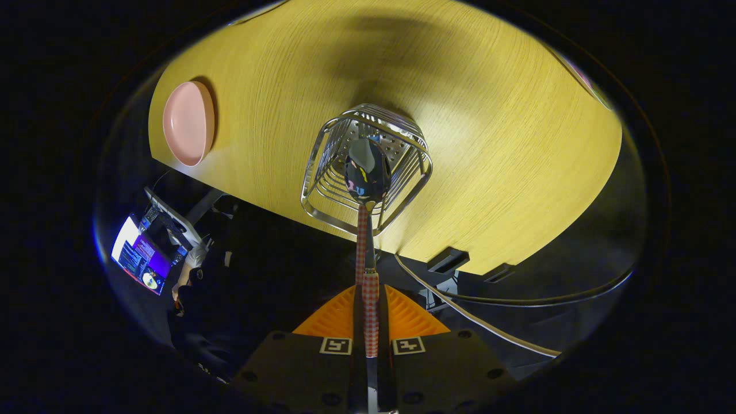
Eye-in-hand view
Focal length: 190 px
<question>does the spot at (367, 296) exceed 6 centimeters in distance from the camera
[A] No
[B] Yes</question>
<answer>[B]</answer>
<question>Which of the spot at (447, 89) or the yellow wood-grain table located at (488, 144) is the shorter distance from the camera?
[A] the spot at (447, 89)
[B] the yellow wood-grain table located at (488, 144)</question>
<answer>[A]</answer>
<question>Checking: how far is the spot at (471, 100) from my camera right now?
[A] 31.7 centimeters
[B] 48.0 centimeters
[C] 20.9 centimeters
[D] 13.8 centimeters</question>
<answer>[D]</answer>
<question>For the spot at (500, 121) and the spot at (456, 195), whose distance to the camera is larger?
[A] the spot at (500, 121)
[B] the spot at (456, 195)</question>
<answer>[B]</answer>
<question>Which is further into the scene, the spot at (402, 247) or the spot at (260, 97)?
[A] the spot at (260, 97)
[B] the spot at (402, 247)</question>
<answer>[B]</answer>
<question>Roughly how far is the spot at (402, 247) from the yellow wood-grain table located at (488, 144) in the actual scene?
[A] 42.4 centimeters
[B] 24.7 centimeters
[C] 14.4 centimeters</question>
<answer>[B]</answer>
